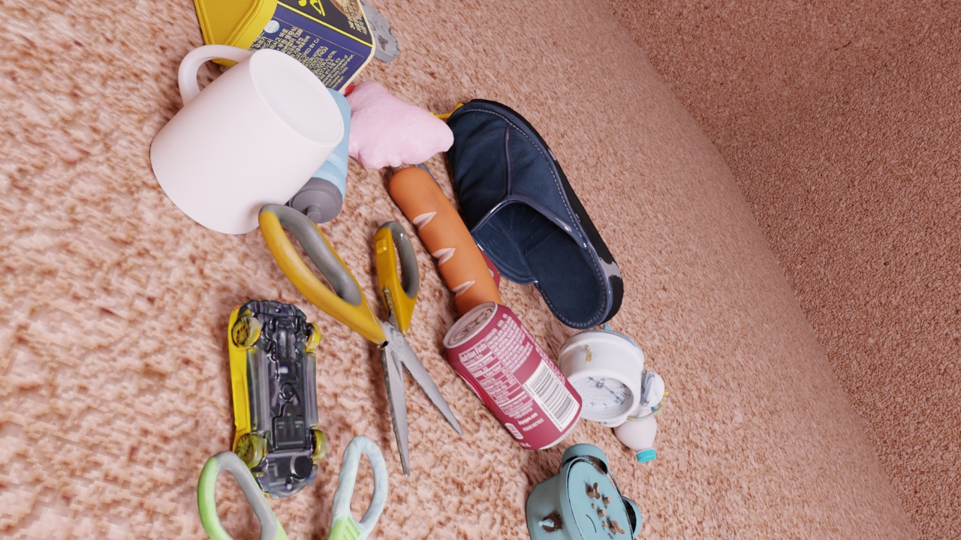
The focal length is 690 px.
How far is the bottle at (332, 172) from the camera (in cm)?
50.7
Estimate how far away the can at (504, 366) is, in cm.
54.1
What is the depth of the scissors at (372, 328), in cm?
46.4
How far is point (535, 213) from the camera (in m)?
0.61
